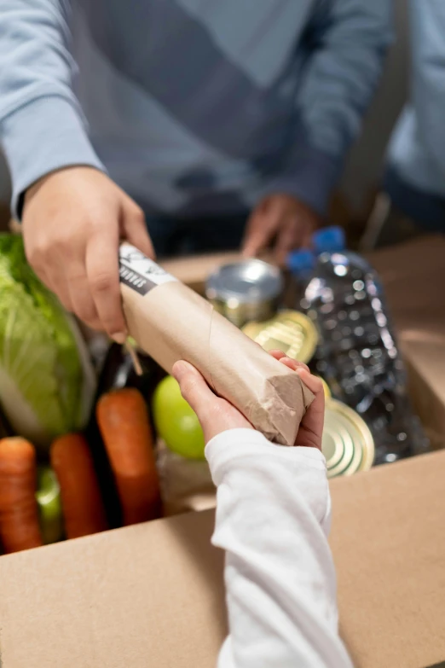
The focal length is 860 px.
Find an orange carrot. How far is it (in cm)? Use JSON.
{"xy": [130, 452], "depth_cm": 68.6}
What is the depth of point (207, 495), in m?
0.693
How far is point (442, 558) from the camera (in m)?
0.608
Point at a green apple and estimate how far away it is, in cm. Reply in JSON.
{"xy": [176, 421], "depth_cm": 70.6}
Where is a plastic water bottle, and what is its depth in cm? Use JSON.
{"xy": [358, 342], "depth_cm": 85.5}
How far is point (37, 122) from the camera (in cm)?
67.3
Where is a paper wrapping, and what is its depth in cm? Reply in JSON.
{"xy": [209, 348], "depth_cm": 56.4}
